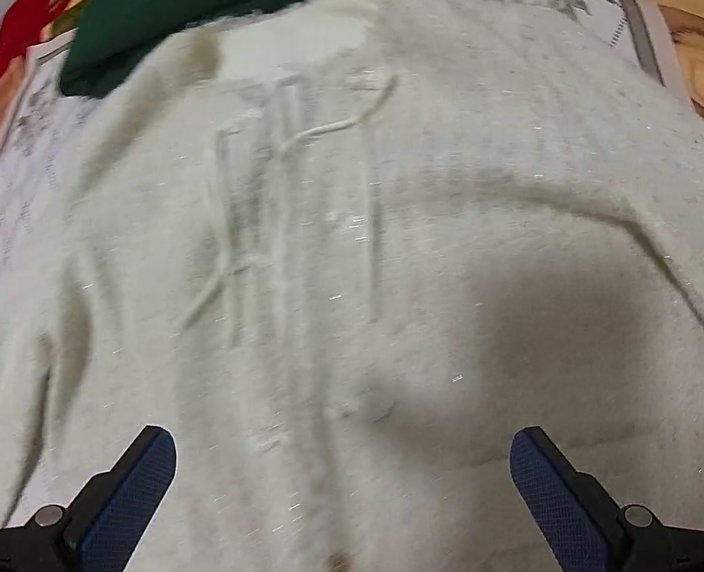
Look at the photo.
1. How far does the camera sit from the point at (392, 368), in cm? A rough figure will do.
About 22 cm.
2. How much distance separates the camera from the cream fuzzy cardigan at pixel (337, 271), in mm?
I'd estimate 240 mm.
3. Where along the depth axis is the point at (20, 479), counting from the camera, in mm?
Maybe 266 mm.
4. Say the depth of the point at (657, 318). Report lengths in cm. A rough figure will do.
I'd estimate 19 cm.
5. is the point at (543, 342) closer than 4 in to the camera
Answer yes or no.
No
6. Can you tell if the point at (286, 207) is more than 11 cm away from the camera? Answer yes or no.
Yes
